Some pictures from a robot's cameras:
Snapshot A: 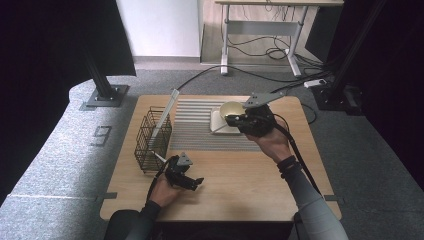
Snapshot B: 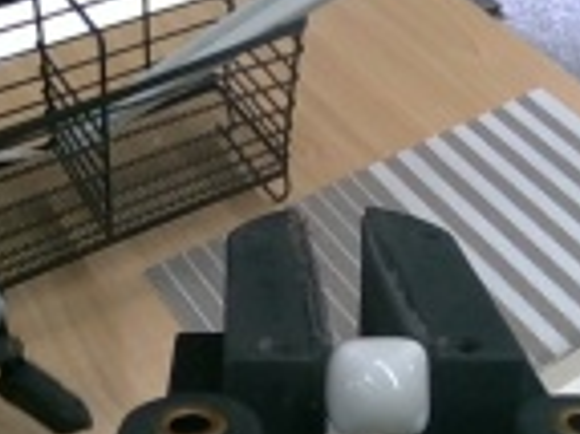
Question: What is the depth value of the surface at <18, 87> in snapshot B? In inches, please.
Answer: 21.5 inches

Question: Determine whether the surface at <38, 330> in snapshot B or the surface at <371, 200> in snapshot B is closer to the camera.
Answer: The surface at <38, 330> in snapshot B

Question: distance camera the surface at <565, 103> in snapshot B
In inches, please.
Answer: 23.0 inches

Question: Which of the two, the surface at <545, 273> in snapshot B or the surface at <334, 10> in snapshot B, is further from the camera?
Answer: The surface at <334, 10> in snapshot B

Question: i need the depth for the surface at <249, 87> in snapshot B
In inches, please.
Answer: 22.0 inches

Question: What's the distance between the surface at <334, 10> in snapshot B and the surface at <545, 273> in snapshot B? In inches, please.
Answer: 10.1 inches

